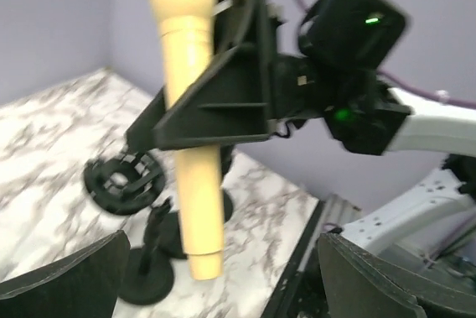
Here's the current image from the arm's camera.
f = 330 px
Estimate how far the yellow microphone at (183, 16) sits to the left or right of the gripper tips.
Laterally, the yellow microphone at (183, 16) lies away from the gripper tips by 1.2 inches to the left.

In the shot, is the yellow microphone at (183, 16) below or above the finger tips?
In the shot, the yellow microphone at (183, 16) is above the finger tips.

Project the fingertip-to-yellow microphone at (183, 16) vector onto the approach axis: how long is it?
Counting only the direction the gripper points, the yellow microphone at (183, 16) is ahead of the jaw tips by 5.7 inches.

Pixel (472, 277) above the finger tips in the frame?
No.

